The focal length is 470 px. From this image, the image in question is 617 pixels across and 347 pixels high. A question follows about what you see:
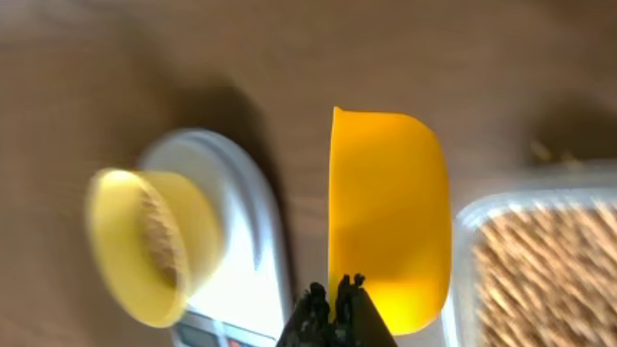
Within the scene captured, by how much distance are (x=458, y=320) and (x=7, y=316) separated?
87.2cm

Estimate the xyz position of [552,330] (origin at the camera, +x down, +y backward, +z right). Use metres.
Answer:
(0.068, -0.201, 0.106)

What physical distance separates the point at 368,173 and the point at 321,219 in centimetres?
23.3

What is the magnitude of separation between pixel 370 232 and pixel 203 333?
364mm

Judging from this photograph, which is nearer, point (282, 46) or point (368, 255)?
point (368, 255)

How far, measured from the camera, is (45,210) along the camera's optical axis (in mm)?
643

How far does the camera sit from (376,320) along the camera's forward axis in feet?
0.259

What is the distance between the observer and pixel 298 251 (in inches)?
14.23

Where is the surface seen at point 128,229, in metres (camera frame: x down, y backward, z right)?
(0.047, -0.395, -0.150)

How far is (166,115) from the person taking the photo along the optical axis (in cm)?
43.1

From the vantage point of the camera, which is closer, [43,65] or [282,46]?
[282,46]

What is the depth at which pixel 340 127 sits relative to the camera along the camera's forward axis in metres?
0.116

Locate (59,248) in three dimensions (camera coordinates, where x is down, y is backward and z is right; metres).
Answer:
(0.100, -0.637, -0.335)

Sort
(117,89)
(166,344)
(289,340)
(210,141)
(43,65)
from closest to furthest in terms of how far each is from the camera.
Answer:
(289,340)
(210,141)
(117,89)
(166,344)
(43,65)

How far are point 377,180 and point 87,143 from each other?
19.80 inches

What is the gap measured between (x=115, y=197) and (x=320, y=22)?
0.699 ft

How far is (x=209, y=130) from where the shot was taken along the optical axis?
39.8cm

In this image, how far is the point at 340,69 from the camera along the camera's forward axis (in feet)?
1.001

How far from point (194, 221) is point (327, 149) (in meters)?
0.105

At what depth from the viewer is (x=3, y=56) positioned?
2.071ft

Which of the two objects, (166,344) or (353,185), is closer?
(353,185)

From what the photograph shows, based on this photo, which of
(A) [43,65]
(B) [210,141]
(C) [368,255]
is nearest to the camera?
(C) [368,255]

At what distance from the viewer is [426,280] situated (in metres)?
0.109
